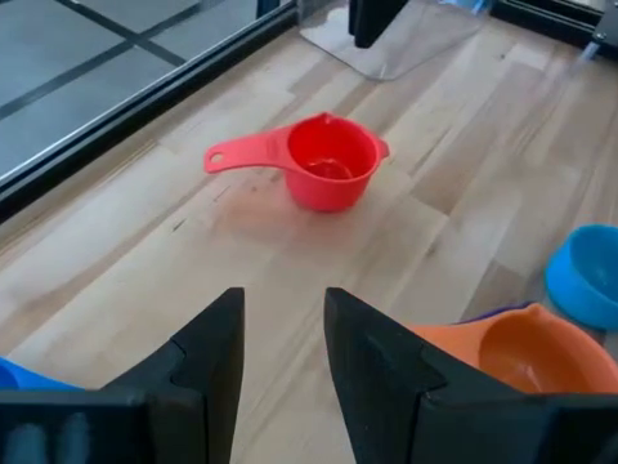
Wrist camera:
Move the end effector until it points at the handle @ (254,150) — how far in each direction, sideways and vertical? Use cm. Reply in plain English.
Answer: Depth aside, aligning with the handle @ (254,150) needs a move of 1.0 centimetres to the left and 0.7 centimetres up.
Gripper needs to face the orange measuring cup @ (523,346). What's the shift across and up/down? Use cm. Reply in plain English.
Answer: For the TCP to aim directly at the orange measuring cup @ (523,346), the required in-plane correction is 15.3 centimetres to the right and 9.2 centimetres down.
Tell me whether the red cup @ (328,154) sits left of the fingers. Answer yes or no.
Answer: No.
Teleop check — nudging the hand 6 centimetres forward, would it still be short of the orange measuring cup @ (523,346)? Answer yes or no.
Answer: Yes.
